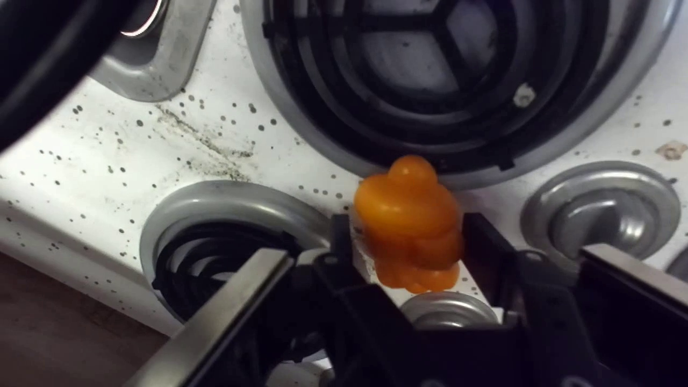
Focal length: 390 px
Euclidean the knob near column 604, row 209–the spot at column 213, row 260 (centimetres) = 18.7
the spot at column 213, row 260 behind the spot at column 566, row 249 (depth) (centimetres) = 5.7
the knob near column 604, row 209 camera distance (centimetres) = 15.0
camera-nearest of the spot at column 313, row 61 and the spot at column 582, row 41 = spot at column 582, row 41
